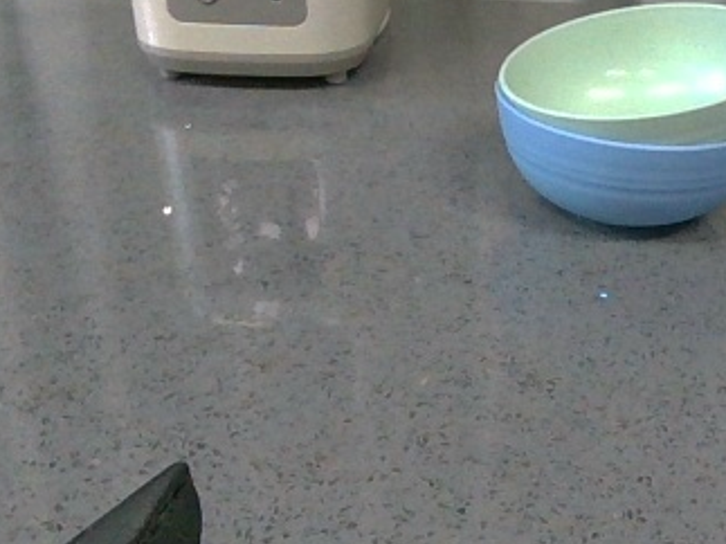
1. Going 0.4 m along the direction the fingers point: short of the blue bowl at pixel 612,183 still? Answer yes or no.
no
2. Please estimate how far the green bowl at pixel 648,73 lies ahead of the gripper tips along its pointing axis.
~0.399 m
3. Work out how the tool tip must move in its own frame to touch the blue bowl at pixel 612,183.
right 0.049 m, then down 0.079 m, then forward 0.291 m
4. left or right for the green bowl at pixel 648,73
right
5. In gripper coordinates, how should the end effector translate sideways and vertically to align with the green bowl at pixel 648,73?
right 0.081 m, then down 0.060 m
